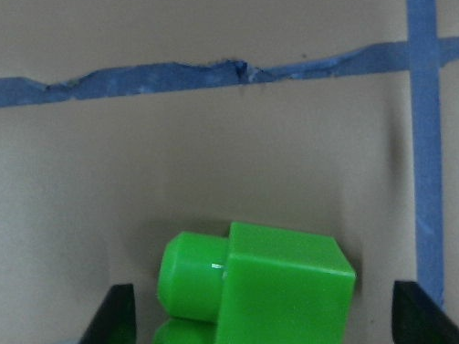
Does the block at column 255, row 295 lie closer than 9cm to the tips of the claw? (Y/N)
Y
